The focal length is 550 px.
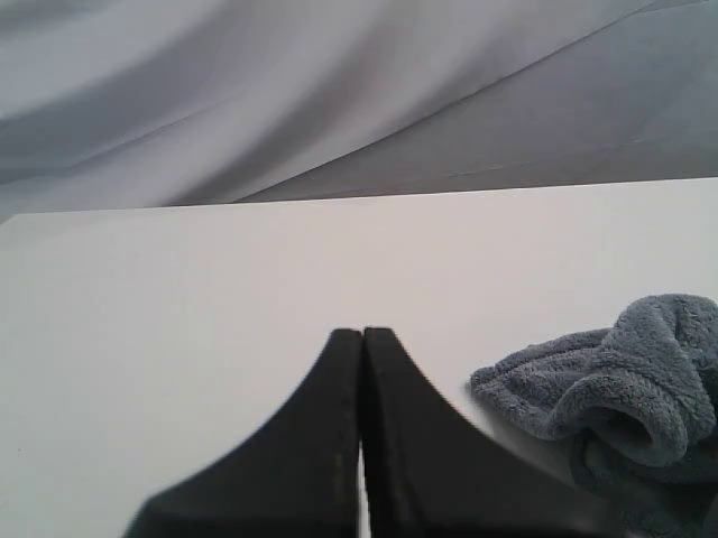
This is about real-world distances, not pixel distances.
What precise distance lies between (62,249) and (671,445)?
61.3 centimetres

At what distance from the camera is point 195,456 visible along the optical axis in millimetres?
357

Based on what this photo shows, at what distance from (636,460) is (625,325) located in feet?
0.221

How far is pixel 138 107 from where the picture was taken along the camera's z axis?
39.91 inches

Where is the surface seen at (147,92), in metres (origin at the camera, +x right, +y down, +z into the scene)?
(-0.377, -0.273, 1.000)

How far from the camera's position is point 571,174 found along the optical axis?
1.061m

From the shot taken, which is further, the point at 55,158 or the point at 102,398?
the point at 55,158

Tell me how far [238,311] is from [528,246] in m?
0.289

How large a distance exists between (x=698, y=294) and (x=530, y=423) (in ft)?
0.742

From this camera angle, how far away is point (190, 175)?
3.515 feet

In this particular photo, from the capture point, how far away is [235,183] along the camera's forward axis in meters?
1.077

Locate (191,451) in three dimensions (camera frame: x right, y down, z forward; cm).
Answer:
(-10.7, 13.4, 36.0)

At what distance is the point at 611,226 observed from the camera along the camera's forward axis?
0.570 m

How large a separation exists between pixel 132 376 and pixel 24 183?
33.45 inches

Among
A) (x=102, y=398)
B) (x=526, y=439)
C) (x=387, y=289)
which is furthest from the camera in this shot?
(x=387, y=289)

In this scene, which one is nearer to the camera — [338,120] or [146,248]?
[146,248]

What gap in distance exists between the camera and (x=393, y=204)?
0.665m

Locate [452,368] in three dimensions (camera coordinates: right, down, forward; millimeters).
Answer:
(70, 91, 406)

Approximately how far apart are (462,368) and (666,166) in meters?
0.865

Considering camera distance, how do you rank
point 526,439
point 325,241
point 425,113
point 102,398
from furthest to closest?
point 425,113 > point 325,241 > point 102,398 > point 526,439

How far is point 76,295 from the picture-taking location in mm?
542

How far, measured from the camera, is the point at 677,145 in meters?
1.041

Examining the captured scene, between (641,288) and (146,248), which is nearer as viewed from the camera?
(641,288)
